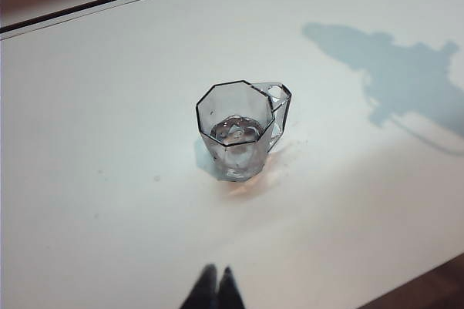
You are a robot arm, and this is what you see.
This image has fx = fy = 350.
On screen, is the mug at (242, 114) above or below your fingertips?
The mug at (242, 114) appears above the fingertips in the image.
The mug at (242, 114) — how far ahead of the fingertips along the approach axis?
306 millimetres ahead.
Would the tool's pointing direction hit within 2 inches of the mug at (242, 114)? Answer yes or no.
No.
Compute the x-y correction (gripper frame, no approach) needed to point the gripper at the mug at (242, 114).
It's 6 millimetres to the left and 91 millimetres down.
